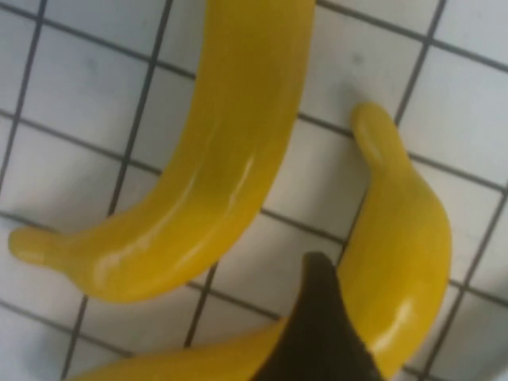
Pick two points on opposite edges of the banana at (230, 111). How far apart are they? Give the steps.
Physical size: about 13.0 cm
Opposite edges: (80, 288), (313, 14)
Size in pixels = sqrt((313 - 80)^2 + (288 - 14)^2) = 360 px
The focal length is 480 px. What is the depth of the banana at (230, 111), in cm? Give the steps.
Depth = focal length * physical size / size in pixels = 480 * 13.0 / 360 = 17.3 cm
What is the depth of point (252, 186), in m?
0.168
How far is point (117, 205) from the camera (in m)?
0.202
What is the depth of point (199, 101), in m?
0.164
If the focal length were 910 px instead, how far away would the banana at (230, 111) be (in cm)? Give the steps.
Depth = focal length * physical size / size in pixels = 910 * 13.0 / 360 = 32.9 cm
